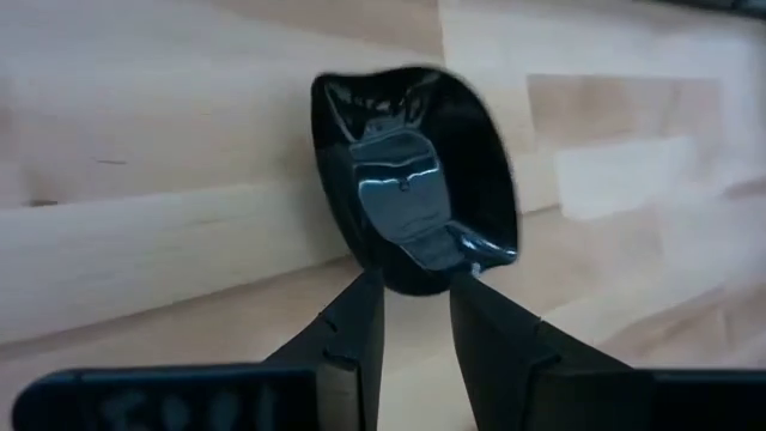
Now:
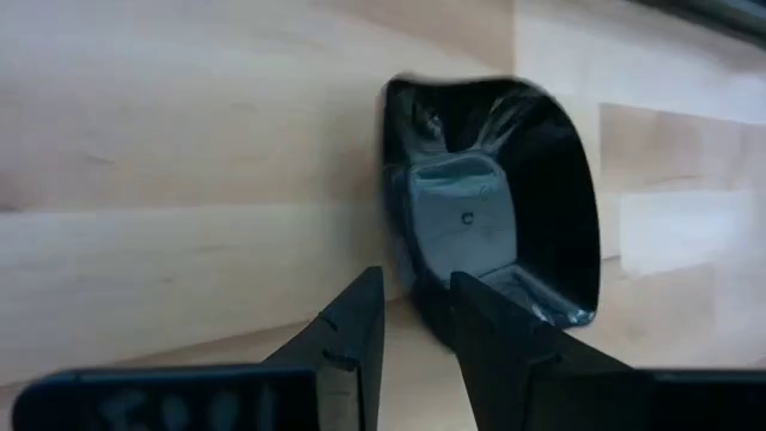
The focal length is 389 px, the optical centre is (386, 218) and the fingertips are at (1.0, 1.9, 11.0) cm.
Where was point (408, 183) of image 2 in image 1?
[345, 161]
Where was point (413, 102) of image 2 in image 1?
[340, 92]
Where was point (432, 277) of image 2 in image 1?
[380, 237]
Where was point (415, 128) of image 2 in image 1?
[343, 115]
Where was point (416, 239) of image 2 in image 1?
[361, 206]
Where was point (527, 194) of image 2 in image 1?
[454, 156]
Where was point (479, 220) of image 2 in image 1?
[414, 187]
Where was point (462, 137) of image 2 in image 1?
[389, 117]
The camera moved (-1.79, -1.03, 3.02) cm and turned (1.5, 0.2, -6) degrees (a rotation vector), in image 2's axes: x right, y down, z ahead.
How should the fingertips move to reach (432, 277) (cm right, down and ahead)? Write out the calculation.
In image 1: (380, 237)
Lens distortion: small
Corrected for the turn = (380, 237) rotated by (-1.5, -0.2, 6) degrees = (376, 246)
Disparity in x = 376 - 432 = -56 px
Pixels from centre = 376 - 386 = -10 px
Depth = (focal length * move right - pixels from centre * move ahead) / disparity = (389 * (-1.79) - (-10) * 3.02) / (-56) = (-696.31 - (-30.2)) / (-56) = -666.11 / (-56) = 11.9 cm
Right of the camera = (x - centre x) * depth / focal length = (432 - 386) * 11.9 / 389 = 1.4 cm
Down from the camera = (y - centre y) * depth / focal length = (277 - 218) * 11.9 / 389 = 1.8 cm
Offset = (right, down, depth) - fingertips = (1.4, 1.8, 11.9) - (1.0, 1.9, 11.0) = (0.4, -0.1, 0.9) cm
Is that point where the fingertips would close? maybe
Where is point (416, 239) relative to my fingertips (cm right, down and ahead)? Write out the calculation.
In image 1: (361, 206)
Lens distortion: small
Corrected for the turn = (361, 206) rotated by (-1.5, -0.2, 6) degrees = (361, 214)
Disparity in x = 361 - 416 = -55 px
Pixels from centre = 361 - 386 = -25 px
Depth = (focal length * move right - pixels from centre * move ahead) / disparity = (389 * (-1.79) - (-25) * 3.02) / (-55) = (-696.31 - (-75.5)) / (-55) = -620.81 / (-55) = 11.3 cm
Right of the camera = (x - centre x) * depth / focal length = (416 - 386) * 11.3 / 389 = 0.9 cm
Down from the camera = (y - centre y) * depth / focal length = (239 - 218) * 11.3 / 389 = 0.6 cm
Offset = (right, down, depth) - fingertips = (0.9, 0.6, 11.3) - (1.0, 1.9, 11.0) = (-0.1, -1.3, 0.3) cm
Is that point where the fingertips would close? maybe
